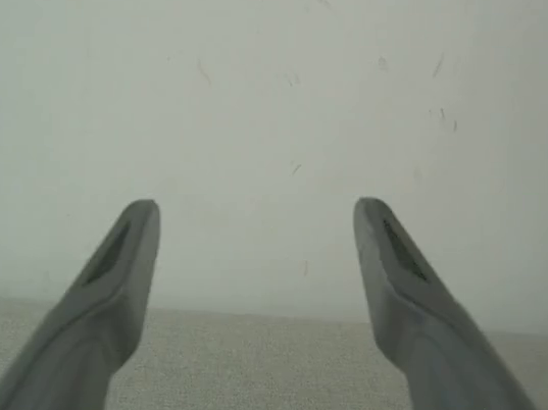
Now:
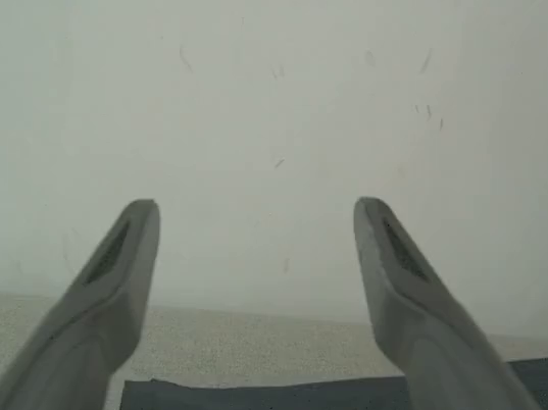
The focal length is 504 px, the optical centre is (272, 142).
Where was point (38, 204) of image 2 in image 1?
[63, 213]
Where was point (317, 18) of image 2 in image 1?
[330, 29]
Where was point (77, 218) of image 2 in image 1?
[101, 226]
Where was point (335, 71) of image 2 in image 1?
[347, 79]
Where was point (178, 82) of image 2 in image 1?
[196, 93]
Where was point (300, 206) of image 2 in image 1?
[316, 211]
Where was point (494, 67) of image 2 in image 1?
[503, 72]
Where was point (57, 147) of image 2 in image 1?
[81, 158]
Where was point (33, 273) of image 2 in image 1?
[59, 280]
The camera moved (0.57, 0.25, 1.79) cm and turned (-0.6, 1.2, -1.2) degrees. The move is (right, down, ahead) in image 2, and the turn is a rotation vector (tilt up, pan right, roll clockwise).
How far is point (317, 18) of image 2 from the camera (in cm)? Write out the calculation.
Match in image 1: (330, 29)
Lens distortion: small
Corrected for the turn = (330, 29) rotated by (0.6, -1.2, 1.2) degrees = (322, 25)
Shift in y = 25 - 18 = 7 px, too small to triangulate
Estimated depth ≈ 52.0 cm
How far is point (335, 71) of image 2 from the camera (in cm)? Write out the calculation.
Match in image 1: (347, 79)
Lens distortion: small
Corrected for the turn = (347, 79) rotated by (0.6, -1.2, 1.2) degrees = (338, 75)
Shift in y = 75 - 71 = 4 px, too small to triangulate
Estimated depth ≈ 53.9 cm
